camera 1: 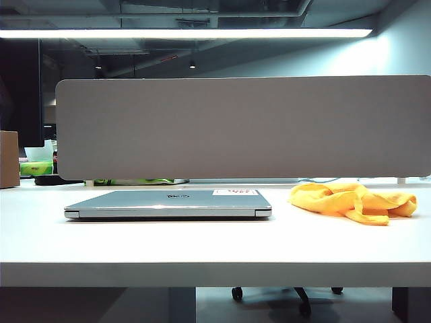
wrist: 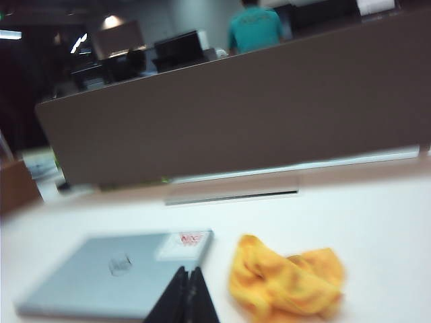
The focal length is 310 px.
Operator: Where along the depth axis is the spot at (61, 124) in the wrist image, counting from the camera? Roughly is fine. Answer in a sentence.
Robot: The spot at (61, 124) in the wrist image lies at roughly 977 mm from the camera.
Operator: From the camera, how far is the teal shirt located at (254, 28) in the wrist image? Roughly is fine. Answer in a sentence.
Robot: Along the camera's viewing axis, the teal shirt located at (254, 28) in the wrist image is 2868 mm out.
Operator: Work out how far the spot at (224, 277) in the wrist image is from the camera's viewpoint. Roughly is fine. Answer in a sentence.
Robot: From the lens, the spot at (224, 277) in the wrist image is about 543 mm away.
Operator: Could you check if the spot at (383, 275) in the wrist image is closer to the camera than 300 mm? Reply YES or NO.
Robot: NO
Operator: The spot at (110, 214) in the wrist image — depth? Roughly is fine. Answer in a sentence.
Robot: The spot at (110, 214) in the wrist image has a depth from the camera of 894 mm.
